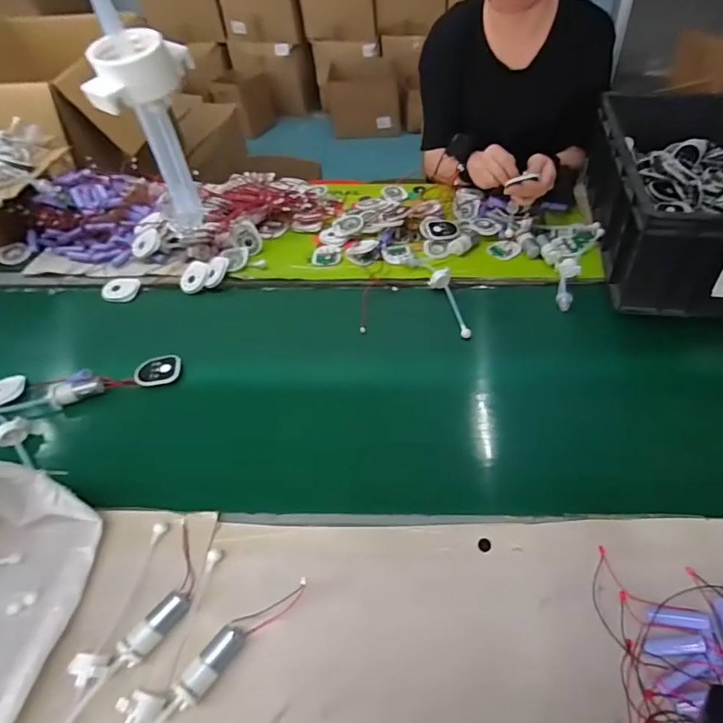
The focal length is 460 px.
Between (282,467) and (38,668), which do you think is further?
(282,467)

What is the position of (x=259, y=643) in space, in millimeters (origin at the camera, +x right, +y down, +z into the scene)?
(-90, 260, 448)

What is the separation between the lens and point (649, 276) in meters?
0.603

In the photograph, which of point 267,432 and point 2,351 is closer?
point 267,432

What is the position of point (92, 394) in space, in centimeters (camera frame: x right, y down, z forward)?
(-37.2, 4.7, 71.7)

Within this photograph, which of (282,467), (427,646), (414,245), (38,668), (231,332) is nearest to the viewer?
(427,646)

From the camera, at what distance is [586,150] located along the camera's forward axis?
38.15 inches

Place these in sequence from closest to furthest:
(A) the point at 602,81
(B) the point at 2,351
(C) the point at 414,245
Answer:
1. (C) the point at 414,245
2. (A) the point at 602,81
3. (B) the point at 2,351

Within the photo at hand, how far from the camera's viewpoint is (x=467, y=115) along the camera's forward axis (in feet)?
3.413

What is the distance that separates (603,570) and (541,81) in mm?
975

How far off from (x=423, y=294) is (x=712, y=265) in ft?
1.378

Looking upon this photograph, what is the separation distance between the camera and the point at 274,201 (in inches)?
36.79

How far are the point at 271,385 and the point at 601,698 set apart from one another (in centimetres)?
52.0

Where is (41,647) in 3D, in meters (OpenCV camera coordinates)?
(-0.288, 0.263, 0.476)

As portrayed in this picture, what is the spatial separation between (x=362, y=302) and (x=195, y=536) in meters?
0.408

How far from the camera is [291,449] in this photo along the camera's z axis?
0.666 metres

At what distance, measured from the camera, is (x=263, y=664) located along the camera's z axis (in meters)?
0.438

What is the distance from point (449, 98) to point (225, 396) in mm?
852

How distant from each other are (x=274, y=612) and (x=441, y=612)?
0.524ft

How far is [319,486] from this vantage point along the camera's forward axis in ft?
2.159

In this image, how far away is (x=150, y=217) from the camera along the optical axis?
38.89 inches

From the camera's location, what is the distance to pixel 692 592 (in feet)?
1.318

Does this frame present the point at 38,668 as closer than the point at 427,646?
No
